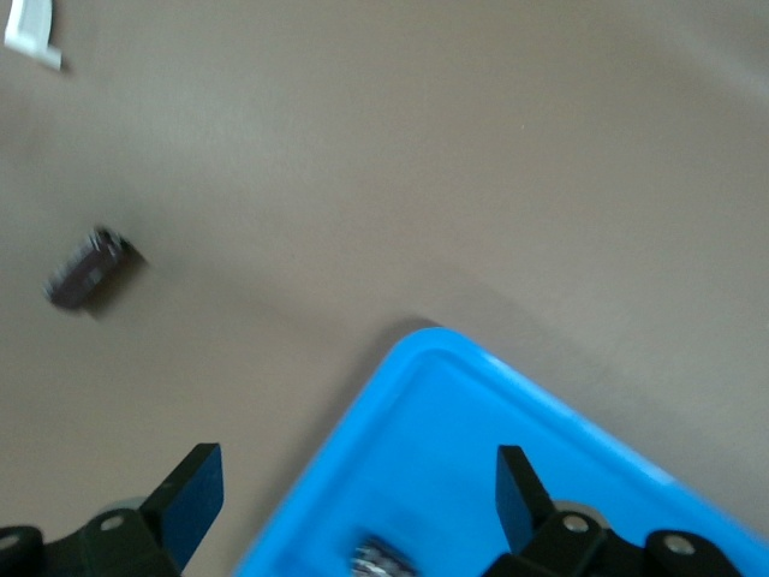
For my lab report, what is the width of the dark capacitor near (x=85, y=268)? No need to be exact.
1 inch
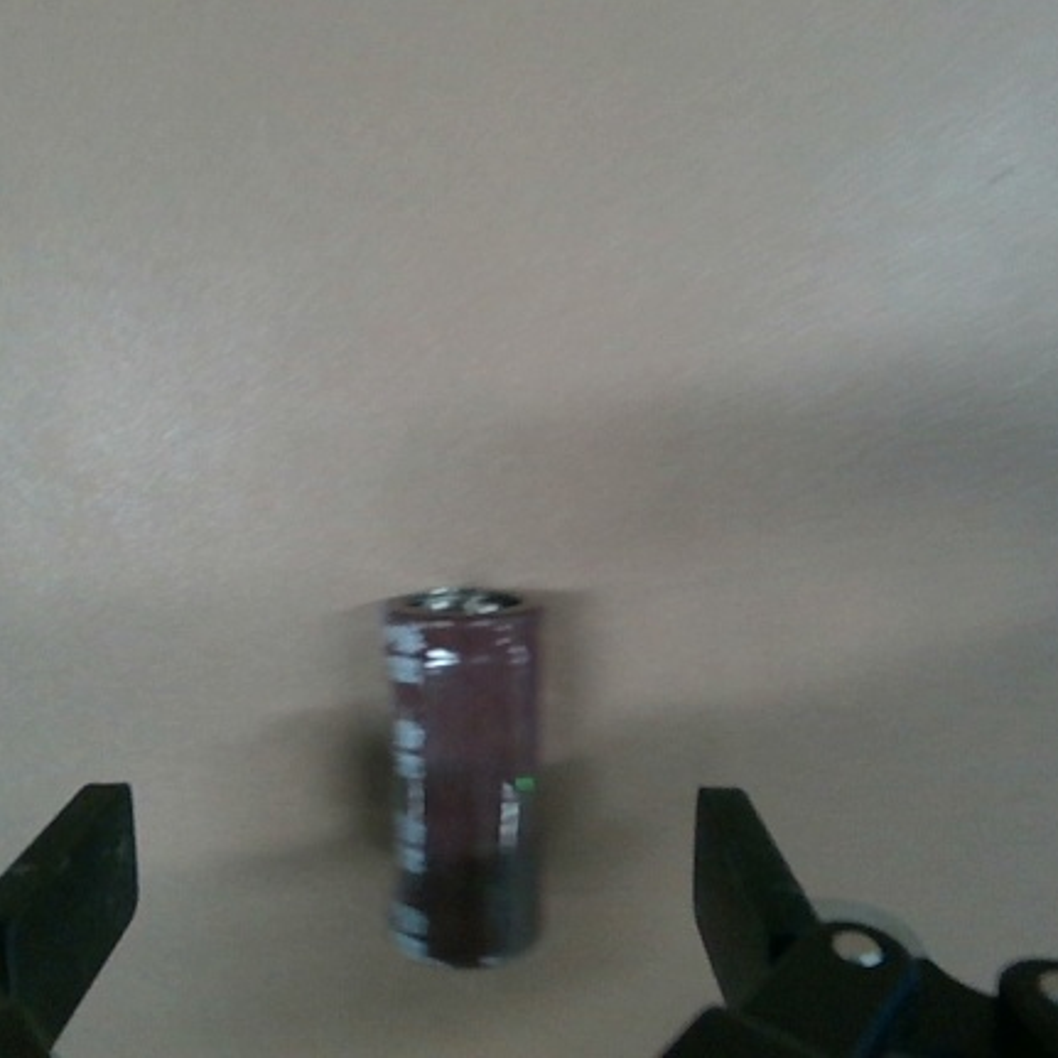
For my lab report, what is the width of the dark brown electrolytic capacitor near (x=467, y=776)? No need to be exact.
1 inch
